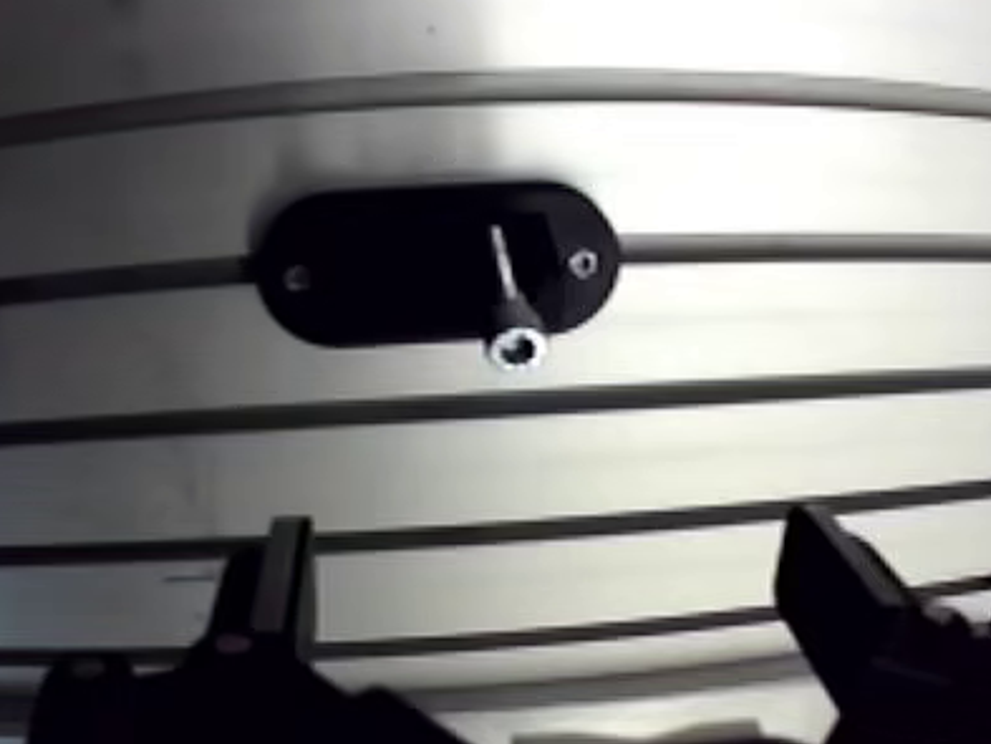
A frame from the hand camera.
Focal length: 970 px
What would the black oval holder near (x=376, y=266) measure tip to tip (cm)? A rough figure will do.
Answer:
10 cm
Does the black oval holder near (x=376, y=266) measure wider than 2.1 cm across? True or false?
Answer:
True
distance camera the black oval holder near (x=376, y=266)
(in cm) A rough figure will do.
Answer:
27 cm
